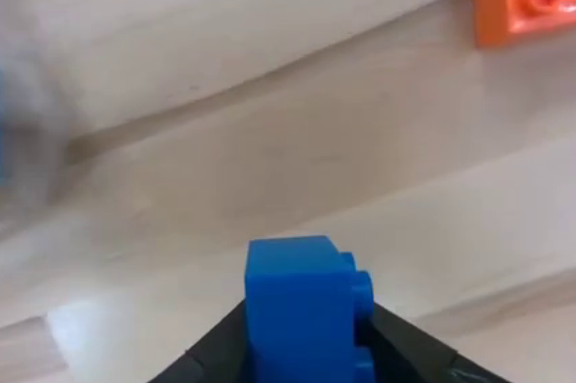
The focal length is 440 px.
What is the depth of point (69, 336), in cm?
15.8
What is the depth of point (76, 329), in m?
0.158
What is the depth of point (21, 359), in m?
0.161
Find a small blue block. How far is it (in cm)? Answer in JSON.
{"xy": [298, 329], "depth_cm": 8.2}
